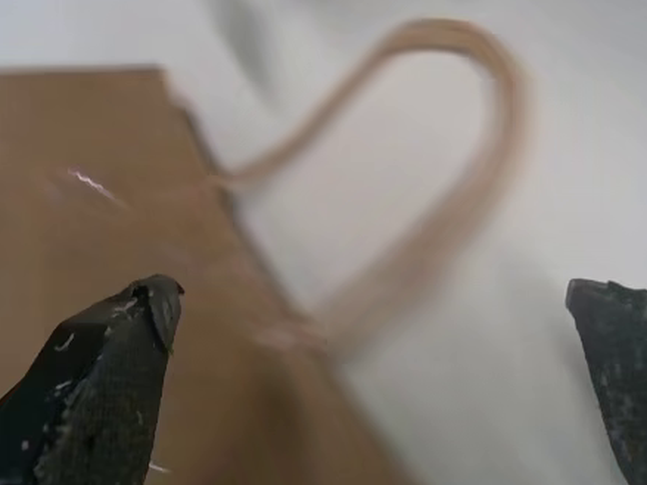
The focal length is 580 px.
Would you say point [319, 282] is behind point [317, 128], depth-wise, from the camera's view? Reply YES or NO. NO
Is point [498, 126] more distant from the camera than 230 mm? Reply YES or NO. NO
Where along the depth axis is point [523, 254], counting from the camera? 138 mm
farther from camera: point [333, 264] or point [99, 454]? point [333, 264]
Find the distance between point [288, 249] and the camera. 174 mm
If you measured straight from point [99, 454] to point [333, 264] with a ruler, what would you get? 101 mm
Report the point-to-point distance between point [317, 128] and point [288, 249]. 42 mm
